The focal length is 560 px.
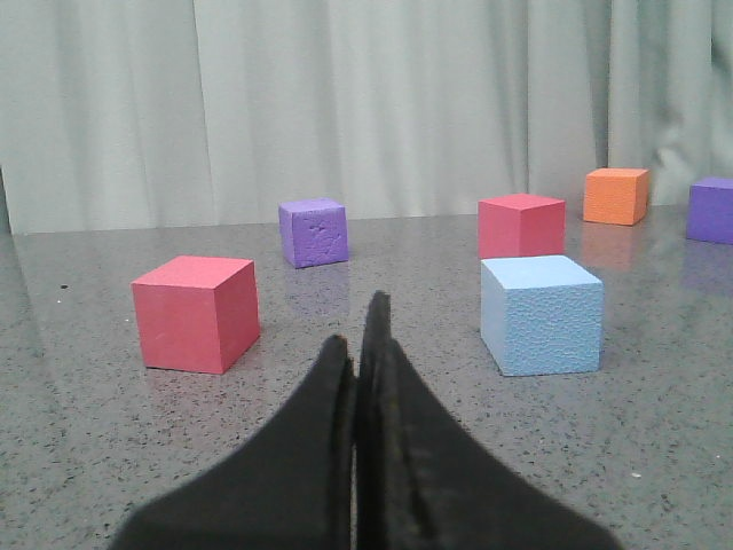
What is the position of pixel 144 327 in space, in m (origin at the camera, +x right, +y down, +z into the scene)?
(-0.148, 0.052, 0.376)

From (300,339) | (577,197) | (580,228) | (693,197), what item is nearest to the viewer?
(300,339)

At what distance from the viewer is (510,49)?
75.1cm

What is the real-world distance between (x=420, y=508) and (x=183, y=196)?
2.562ft

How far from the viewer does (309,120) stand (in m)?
0.767

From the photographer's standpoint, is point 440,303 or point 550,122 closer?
point 440,303

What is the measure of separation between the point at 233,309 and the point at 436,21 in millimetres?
522

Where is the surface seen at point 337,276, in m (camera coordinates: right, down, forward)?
(-0.030, 0.027, 0.556)

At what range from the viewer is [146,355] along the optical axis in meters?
0.383

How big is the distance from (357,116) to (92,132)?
36.3cm

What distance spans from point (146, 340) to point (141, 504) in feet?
0.467

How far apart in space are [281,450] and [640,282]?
495 millimetres

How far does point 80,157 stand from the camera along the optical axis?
0.781 metres

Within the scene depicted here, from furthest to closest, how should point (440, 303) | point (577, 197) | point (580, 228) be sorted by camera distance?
1. point (577, 197)
2. point (580, 228)
3. point (440, 303)

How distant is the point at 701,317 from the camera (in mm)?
421

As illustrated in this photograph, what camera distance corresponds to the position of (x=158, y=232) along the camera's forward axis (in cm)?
77.9

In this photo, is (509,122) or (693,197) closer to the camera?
(693,197)

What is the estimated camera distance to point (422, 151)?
2.547 feet

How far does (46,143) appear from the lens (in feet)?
2.551

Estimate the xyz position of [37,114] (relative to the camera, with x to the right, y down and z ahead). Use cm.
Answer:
(-44.8, -18.4, 76.8)

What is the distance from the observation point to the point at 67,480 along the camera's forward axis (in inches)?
10.80

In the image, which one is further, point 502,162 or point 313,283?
point 502,162

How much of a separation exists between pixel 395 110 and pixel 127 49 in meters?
0.362
